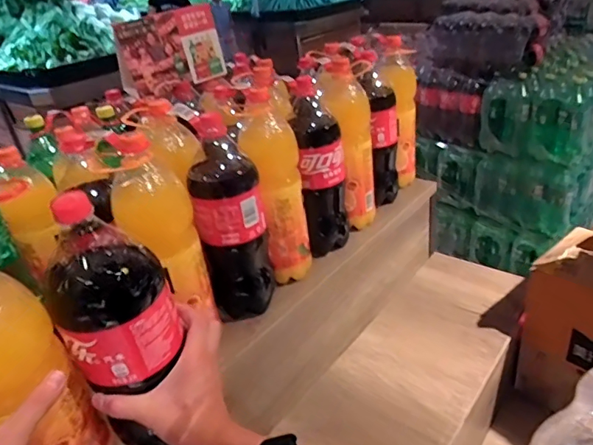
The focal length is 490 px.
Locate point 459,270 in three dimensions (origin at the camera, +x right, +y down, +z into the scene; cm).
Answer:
(40.0, 11.8, 116.5)

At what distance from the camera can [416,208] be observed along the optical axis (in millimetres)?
1158

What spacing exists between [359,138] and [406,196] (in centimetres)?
29.0

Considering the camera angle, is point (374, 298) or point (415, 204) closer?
point (374, 298)

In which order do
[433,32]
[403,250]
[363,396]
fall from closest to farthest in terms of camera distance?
[363,396]
[403,250]
[433,32]

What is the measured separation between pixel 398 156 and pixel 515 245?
1.422 m

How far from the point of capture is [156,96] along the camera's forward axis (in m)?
1.042

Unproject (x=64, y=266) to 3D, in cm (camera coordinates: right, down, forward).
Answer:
(-20.1, 3.8, 43.7)

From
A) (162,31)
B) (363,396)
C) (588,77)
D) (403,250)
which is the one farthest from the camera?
(588,77)

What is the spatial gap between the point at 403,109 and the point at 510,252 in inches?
58.60

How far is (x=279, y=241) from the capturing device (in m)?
0.818

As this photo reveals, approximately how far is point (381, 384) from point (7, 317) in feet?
2.154

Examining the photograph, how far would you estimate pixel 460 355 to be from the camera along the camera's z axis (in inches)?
36.95

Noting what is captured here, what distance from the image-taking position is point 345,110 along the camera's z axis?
2.950 ft

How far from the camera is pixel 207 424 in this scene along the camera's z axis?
47.0cm

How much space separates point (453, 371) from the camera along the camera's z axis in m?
0.904

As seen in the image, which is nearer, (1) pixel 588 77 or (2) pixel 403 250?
(2) pixel 403 250

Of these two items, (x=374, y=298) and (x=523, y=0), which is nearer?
(x=374, y=298)

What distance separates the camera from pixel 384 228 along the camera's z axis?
3.552ft

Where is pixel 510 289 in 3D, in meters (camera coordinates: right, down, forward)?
(0.501, 0.158, 1.104)

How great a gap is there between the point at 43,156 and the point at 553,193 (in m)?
1.842

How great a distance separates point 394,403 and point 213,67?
0.799 meters

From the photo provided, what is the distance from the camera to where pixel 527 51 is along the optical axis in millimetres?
1894
